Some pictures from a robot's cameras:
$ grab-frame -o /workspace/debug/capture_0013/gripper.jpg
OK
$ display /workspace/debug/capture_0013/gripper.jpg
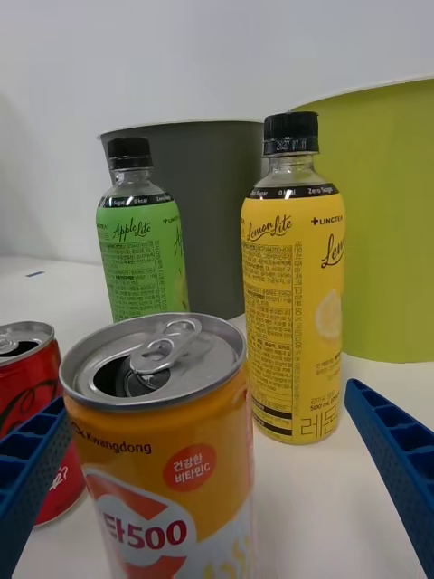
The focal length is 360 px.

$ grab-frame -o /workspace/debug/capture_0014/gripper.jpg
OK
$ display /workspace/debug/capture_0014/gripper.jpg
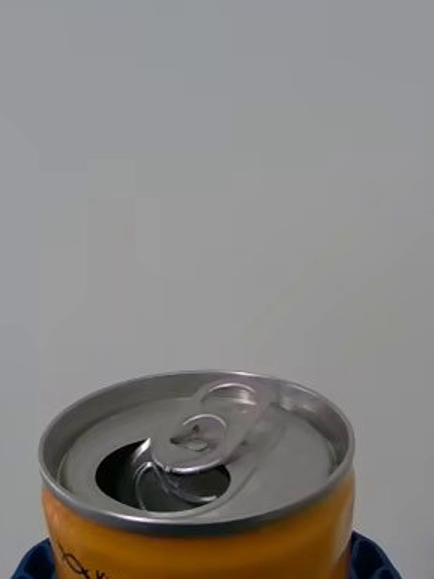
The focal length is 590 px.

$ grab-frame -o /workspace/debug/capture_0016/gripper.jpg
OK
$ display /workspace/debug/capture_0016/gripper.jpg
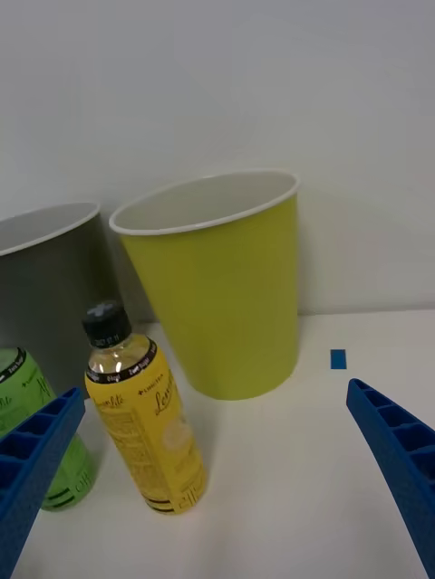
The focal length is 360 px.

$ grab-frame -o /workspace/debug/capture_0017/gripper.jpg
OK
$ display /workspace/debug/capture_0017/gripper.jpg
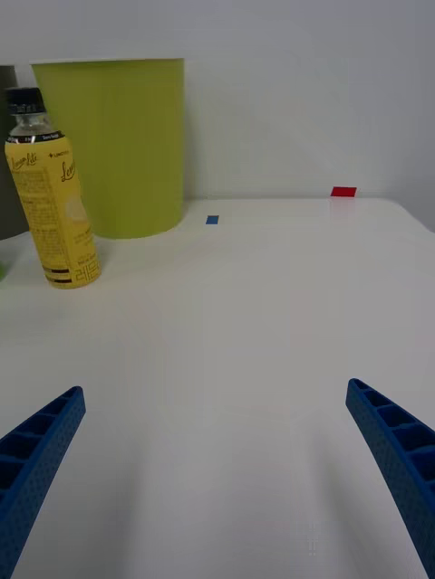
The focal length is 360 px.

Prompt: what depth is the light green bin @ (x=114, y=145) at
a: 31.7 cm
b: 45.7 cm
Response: b

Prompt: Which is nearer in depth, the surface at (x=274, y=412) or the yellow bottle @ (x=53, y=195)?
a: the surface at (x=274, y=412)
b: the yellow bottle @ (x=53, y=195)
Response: a

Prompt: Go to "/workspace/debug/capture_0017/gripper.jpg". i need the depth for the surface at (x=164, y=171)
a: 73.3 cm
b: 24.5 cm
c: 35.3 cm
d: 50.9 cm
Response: d

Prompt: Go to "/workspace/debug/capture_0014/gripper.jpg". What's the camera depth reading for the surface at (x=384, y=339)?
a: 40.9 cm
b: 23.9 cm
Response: b

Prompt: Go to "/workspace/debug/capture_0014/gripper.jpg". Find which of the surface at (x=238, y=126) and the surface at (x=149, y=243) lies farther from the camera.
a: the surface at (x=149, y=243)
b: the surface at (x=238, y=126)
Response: a

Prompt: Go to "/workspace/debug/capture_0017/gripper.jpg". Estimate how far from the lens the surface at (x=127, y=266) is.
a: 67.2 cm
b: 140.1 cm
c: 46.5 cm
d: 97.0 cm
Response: c

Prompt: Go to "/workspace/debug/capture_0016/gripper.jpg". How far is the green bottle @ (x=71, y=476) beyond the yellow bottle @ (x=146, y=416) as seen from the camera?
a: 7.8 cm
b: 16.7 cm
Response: a

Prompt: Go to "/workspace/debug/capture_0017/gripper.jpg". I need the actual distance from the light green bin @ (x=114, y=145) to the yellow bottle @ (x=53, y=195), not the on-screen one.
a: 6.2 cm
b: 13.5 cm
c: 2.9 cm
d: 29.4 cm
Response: b

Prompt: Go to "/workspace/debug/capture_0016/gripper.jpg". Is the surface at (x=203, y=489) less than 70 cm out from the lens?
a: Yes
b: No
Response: a

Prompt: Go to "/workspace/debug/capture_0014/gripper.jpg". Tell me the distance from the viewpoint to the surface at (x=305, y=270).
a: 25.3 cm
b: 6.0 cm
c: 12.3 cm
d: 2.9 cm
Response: a

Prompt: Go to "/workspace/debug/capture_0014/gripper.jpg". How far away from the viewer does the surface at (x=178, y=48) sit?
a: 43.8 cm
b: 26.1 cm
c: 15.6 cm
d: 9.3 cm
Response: b

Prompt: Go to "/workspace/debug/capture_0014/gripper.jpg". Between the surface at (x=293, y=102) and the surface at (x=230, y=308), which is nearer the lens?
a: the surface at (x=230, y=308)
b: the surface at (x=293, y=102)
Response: b

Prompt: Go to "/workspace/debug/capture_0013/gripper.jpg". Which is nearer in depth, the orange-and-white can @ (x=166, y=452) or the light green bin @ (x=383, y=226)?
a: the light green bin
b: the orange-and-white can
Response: b

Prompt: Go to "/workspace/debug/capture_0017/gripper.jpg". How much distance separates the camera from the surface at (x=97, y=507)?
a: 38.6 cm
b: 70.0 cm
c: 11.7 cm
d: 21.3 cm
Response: d

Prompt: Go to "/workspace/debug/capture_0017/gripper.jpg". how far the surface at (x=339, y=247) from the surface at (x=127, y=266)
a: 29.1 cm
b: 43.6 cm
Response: a

